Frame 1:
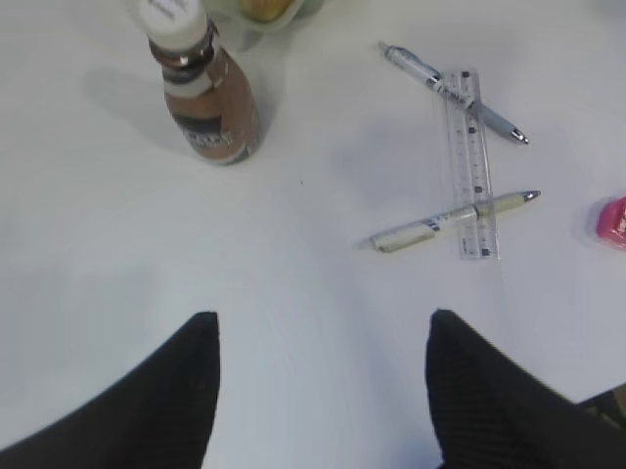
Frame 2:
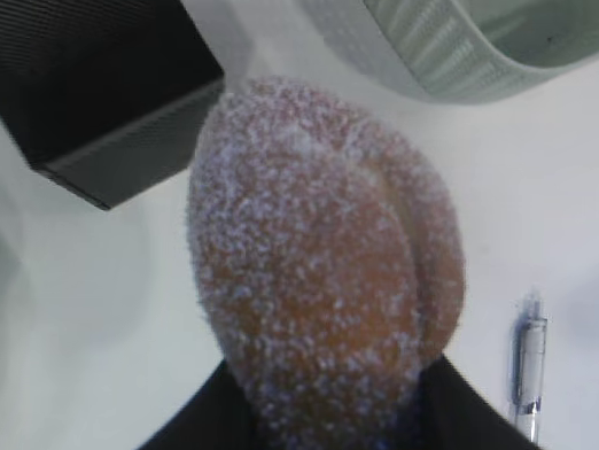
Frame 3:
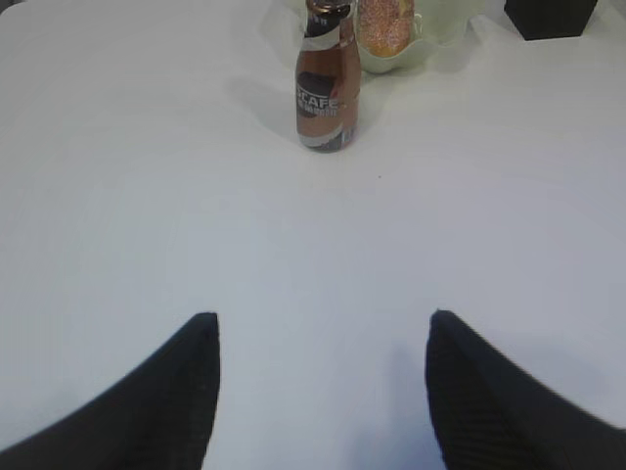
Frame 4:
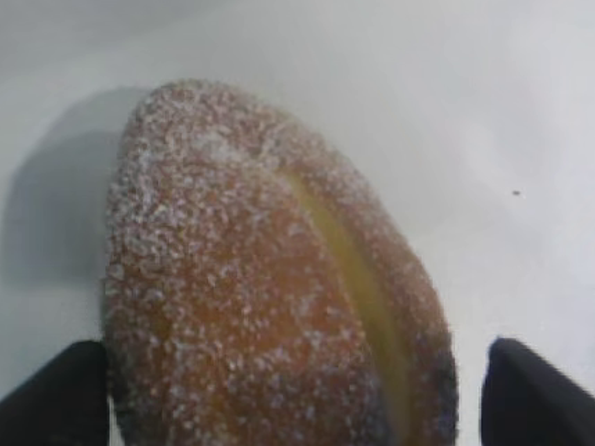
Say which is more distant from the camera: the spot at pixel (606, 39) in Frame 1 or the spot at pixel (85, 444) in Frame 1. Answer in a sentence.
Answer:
Of the spot at pixel (606, 39) in Frame 1 and the spot at pixel (85, 444) in Frame 1, the one with the larger depth is the spot at pixel (606, 39) in Frame 1.
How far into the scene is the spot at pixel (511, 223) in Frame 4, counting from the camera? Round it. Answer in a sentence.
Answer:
The distance from the camera to the spot at pixel (511, 223) in Frame 4 comes out to 7 inches.
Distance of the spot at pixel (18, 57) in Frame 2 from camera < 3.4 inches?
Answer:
No.
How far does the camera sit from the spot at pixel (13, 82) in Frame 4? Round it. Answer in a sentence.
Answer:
The range from the camera to the spot at pixel (13, 82) in Frame 4 is 6 inches.
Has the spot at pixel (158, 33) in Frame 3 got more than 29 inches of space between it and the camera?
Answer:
No.
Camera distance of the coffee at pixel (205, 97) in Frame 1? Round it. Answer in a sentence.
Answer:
The coffee at pixel (205, 97) in Frame 1 sits 11 inches from the camera.
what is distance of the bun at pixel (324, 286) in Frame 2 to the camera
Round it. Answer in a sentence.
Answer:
Along the camera's viewing axis, the bun at pixel (324, 286) in Frame 2 is 3 inches out.
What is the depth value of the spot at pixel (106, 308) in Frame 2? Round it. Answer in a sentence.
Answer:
In camera coordinates, the spot at pixel (106, 308) in Frame 2 has a depth of 11 inches.
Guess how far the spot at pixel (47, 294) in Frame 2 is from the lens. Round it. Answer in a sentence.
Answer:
The spot at pixel (47, 294) in Frame 2 sits 11 inches from the camera.
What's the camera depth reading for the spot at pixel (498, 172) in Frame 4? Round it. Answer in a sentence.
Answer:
The spot at pixel (498, 172) in Frame 4 appears at a camera distance of 7 inches.
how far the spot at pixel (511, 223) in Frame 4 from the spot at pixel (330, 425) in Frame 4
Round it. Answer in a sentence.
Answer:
Between the spot at pixel (511, 223) in Frame 4 and the spot at pixel (330, 425) in Frame 4, the distance is 4 inches.
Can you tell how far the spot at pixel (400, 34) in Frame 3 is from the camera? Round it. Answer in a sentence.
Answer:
In camera coordinates, the spot at pixel (400, 34) in Frame 3 has a depth of 20 inches.
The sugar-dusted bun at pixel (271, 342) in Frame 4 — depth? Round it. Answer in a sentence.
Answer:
By my estimate, the sugar-dusted bun at pixel (271, 342) in Frame 4 is 4 inches from the camera.
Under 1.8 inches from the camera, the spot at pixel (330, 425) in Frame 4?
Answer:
No.
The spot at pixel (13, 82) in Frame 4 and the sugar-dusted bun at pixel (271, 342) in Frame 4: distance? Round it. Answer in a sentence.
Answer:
The distance of the spot at pixel (13, 82) in Frame 4 from the sugar-dusted bun at pixel (271, 342) in Frame 4 is about 4 inches.
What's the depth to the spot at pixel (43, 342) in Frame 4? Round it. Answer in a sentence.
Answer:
The distance from the camera to the spot at pixel (43, 342) in Frame 4 is 6 inches.
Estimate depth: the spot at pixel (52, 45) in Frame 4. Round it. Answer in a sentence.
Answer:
The spot at pixel (52, 45) in Frame 4 lies at roughly 6 inches from the camera.
